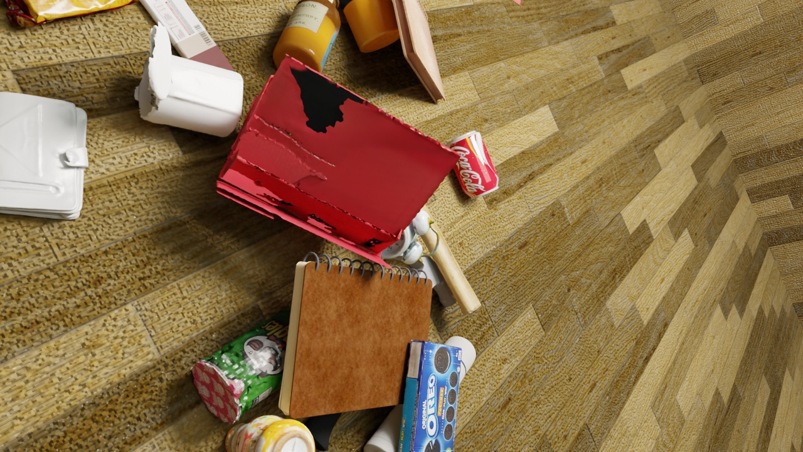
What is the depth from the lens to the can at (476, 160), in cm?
97.7
